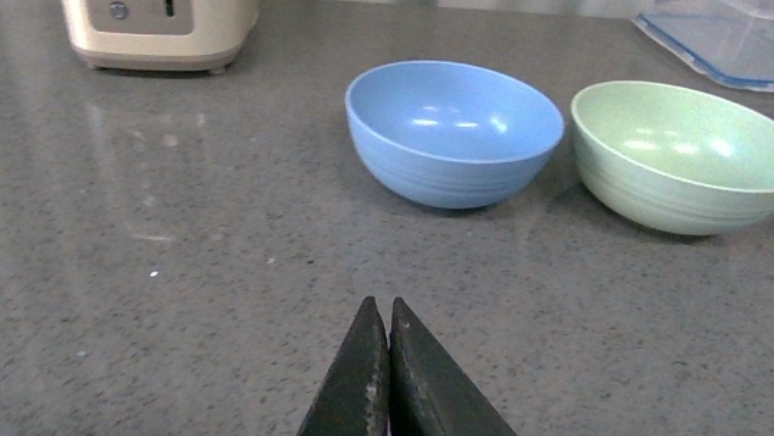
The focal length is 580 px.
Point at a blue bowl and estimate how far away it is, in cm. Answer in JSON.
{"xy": [455, 135], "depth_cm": 40.4}
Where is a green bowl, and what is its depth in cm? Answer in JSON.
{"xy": [682, 160], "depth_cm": 38.9}
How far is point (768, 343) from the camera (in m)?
0.282
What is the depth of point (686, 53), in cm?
60.0
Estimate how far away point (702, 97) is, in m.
0.387
